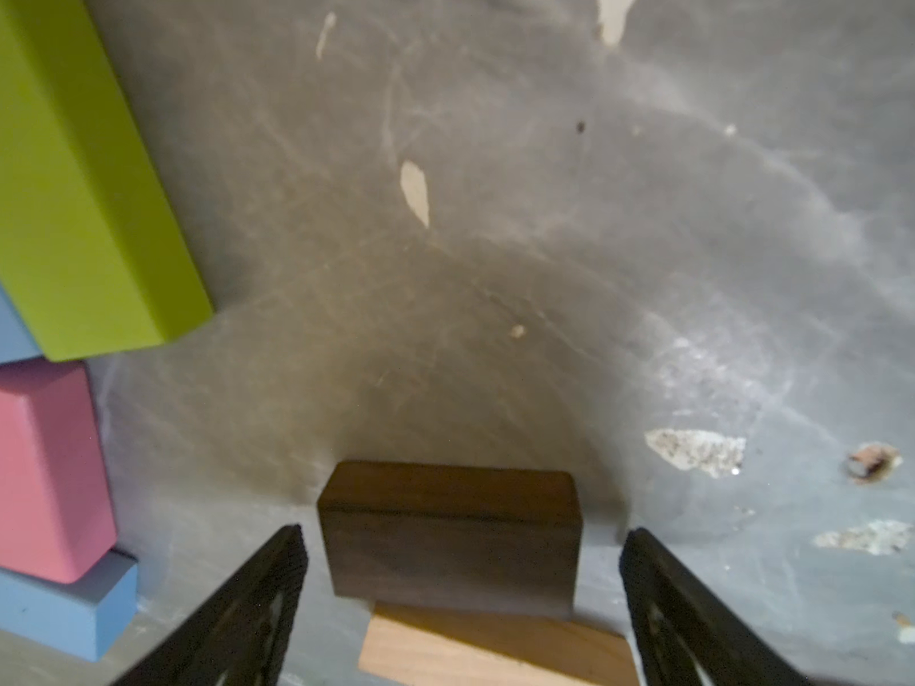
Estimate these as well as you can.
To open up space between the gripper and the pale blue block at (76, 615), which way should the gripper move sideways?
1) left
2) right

2

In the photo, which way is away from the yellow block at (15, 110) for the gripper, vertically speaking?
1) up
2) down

2

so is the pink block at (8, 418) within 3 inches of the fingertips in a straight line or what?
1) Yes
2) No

2

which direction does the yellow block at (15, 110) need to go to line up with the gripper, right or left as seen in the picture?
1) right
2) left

1

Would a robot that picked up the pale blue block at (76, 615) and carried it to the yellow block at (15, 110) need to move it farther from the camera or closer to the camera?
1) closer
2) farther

1

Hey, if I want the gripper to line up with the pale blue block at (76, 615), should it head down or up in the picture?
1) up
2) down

2

